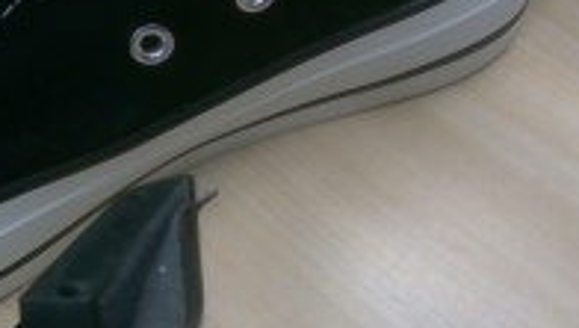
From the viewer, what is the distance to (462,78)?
17.4 centimetres

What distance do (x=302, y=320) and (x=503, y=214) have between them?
0.179 ft

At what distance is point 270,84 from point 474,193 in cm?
5.7

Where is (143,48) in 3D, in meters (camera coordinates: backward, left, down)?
(-0.130, 0.028, -0.023)

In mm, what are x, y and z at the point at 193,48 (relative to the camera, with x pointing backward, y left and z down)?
(-133, 19, -23)

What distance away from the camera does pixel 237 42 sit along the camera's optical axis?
136 millimetres

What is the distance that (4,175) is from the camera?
135 millimetres

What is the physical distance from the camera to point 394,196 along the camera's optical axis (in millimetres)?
159

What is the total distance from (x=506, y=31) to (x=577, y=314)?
0.08 metres

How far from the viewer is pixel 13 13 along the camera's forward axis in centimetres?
12.0

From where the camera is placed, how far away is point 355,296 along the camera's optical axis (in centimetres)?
14.5

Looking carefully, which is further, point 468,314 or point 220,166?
point 220,166

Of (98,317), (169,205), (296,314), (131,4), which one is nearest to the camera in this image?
(98,317)

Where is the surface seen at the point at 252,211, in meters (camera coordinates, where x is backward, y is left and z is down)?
(-0.163, 0.009, 0.012)

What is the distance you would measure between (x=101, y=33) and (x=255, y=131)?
0.05 metres

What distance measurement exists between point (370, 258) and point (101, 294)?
0.09m

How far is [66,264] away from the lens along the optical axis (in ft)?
0.24

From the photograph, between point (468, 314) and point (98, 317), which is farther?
point (468, 314)

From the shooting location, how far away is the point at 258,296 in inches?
5.87

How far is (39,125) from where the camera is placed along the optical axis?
131 mm

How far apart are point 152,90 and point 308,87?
38 mm

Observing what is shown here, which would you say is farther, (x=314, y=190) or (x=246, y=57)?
(x=314, y=190)

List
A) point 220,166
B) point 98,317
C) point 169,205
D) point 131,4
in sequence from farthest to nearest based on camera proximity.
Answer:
point 220,166 > point 131,4 > point 169,205 > point 98,317
